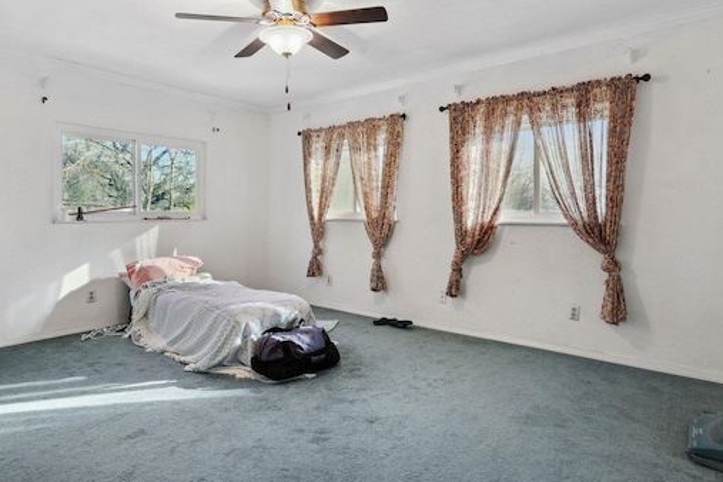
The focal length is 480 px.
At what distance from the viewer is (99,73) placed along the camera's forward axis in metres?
4.73

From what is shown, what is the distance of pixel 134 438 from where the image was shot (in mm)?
2509

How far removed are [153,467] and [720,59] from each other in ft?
14.2

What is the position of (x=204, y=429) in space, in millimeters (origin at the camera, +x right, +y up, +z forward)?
(-850, -1020, 2619)

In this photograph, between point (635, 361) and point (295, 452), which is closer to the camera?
point (295, 452)

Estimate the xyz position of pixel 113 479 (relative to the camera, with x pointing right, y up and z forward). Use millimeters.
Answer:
(-1084, -1041, 2113)

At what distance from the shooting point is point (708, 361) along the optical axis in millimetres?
3472

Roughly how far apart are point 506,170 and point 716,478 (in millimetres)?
2714

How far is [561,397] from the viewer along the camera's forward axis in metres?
3.15

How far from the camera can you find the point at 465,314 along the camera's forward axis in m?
4.72

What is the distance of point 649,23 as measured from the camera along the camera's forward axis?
3581 mm

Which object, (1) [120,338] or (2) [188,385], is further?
(1) [120,338]

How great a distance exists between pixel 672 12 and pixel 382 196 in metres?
2.89

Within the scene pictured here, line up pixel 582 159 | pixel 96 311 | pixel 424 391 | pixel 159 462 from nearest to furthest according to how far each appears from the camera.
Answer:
pixel 159 462 < pixel 424 391 < pixel 582 159 < pixel 96 311

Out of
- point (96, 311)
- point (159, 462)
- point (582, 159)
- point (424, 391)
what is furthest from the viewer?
point (96, 311)

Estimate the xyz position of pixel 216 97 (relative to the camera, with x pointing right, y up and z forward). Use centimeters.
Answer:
(-178, 175, 578)

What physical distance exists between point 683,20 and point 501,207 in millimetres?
1907

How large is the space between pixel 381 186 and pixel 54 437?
3.63 m

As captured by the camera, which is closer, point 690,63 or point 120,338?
point 690,63

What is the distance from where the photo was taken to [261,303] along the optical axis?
3.99m

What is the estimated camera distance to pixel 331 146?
5.70 m

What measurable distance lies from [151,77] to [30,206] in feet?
5.74

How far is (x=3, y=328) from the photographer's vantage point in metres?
4.22
